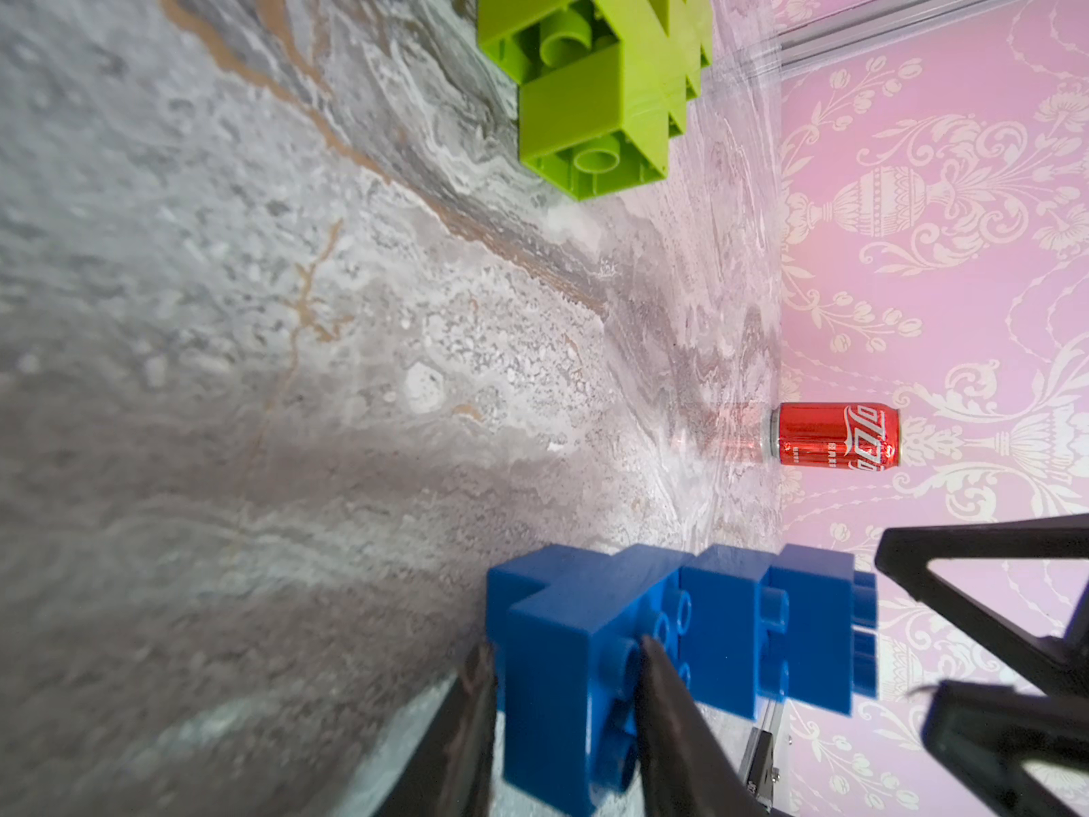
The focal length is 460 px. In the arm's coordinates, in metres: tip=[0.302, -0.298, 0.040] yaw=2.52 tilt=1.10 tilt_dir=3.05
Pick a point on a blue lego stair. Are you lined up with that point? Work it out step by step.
Blue lego stair: pixel (725, 623)
Going straight down, the gripper lands at: (567, 660)
Error right in the image ≈ 0.035 m
Error up in the image ≈ -0.001 m
Image right, in the arm's axes = (cos(yaw), sin(yaw)) = (cos(2.52), sin(2.52)) = (-0.813, 0.582)
Image up, in the arm's axes = (-sin(yaw), cos(yaw)) = (-0.582, -0.813)
Move = error right × image right + error up × image up = 0.035 × (-0.813, 0.582) + (-0.001) × (-0.582, -0.813) = (-0.028, 0.021) m
Target = tip + move = (0.302, -0.298) + (-0.028, 0.021) = (0.274, -0.277) m
Length of the move = √((-0.028)² + 0.021²) = 0.035 m
Lined up (within 0.02 m)? 0.035 ≥ 0.02, so no
